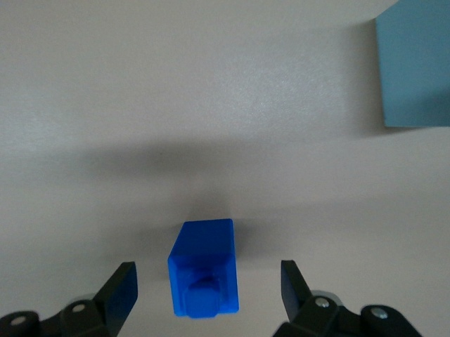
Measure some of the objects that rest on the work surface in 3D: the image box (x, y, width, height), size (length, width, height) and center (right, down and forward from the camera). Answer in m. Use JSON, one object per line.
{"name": "blue plastic block", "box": [168, 219, 71, 100], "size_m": [0.045, 0.044, 0.079], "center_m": [-0.014, 0.072, 0.211]}

